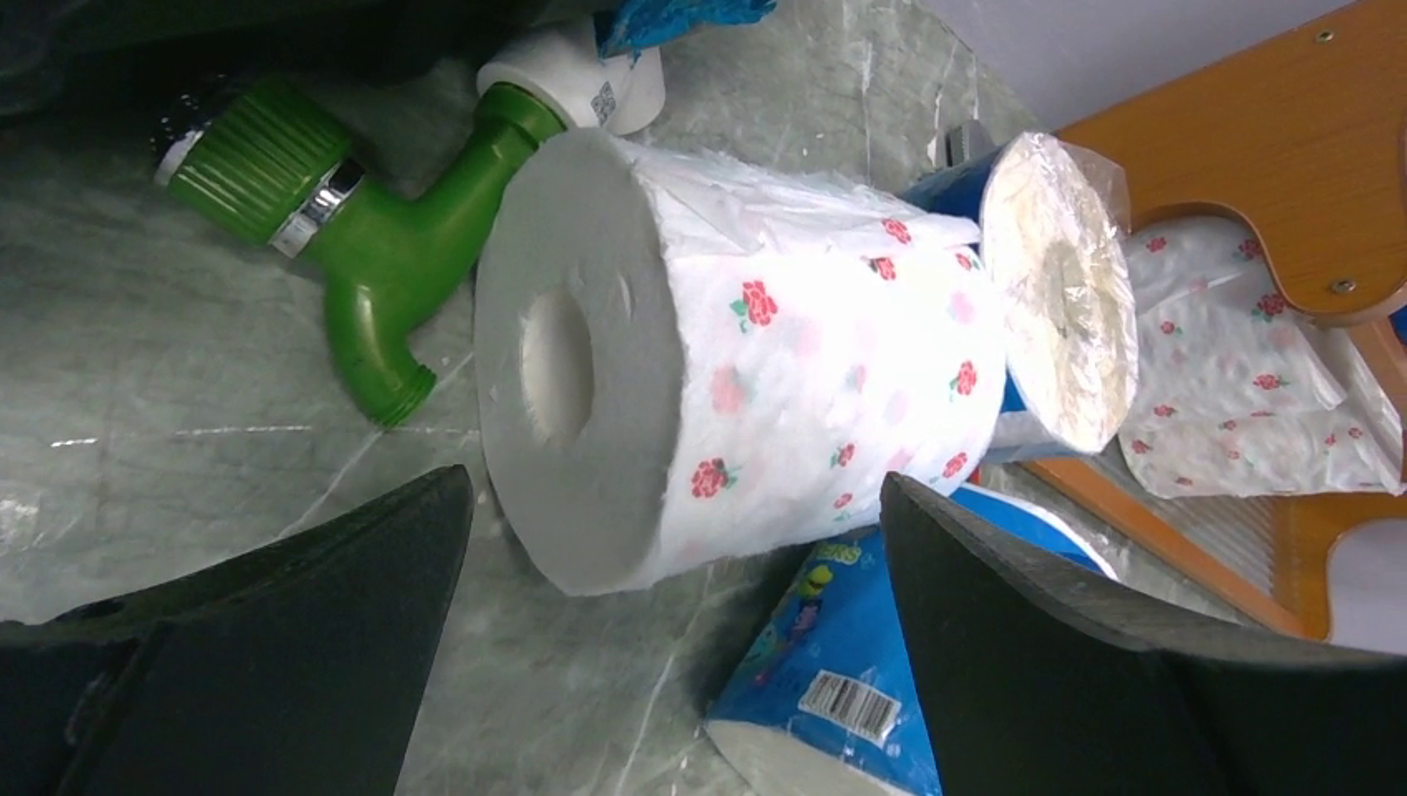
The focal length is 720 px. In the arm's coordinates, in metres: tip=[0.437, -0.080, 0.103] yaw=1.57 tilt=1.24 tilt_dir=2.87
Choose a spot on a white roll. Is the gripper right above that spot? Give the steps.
White roll: at (740, 352)
Spot straight below the gripper: (672, 486)
Gap right in the image ≈ 0.002 m
Gap up in the image ≈ 0.025 m
Image right, in the arm's axes = (cos(yaw), sin(yaw)) = (cos(1.57), sin(1.57)) = (0.001, 1.000)
Image up, in the arm's axes = (-sin(yaw), cos(yaw)) = (-1.000, 0.001)
Move = gap right × image right + gap up × image up = 0.002 × (0.001, 1.000) + 0.025 × (-1.000, 0.001) = (-0.025, 0.002) m
Target = tip + move = (0.437, -0.080) + (-0.025, 0.002) = (0.412, -0.078) m
Distance to move = √((-0.025)² + 0.002²) = 0.025 m
Lined up (within 0.02 m)? 0.025 ≥ 0.02, so no
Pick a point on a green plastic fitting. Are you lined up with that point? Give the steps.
Green plastic fitting: at (261, 169)
Spot straight below the gripper: (672, 486)
Gap right in the image ≈ -0.078 m
Gap up in the image ≈ 0.069 m
Image right, in the arm's axes = (cos(yaw), sin(yaw)) = (cos(1.57), sin(1.57)) = (0.001, 1.000)
Image up, in the arm's axes = (-sin(yaw), cos(yaw)) = (-1.000, 0.001)
Move = gap right × image right + gap up × image up = -0.078 × (0.001, 1.000) + 0.069 × (-1.000, 0.001) = (-0.069, -0.078) m
Target = tip + move = (0.437, -0.080) + (-0.069, -0.078) = (0.368, -0.158) m
Distance to move = √((-0.069)² + (-0.078)²) = 0.104 m
Lined up (within 0.02 m)? 0.104 ≥ 0.02, so no
